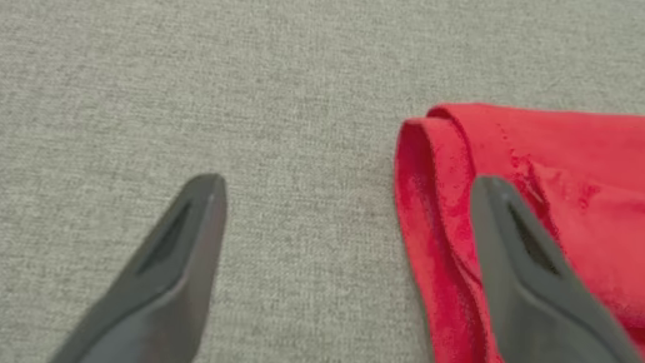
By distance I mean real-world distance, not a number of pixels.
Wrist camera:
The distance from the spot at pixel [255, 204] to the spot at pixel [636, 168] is four inches.
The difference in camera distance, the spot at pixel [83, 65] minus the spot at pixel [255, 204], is one inch.
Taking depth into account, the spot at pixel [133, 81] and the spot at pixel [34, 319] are three inches apart.
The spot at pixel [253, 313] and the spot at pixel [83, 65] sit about four inches from each other.
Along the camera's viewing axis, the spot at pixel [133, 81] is eight inches out.
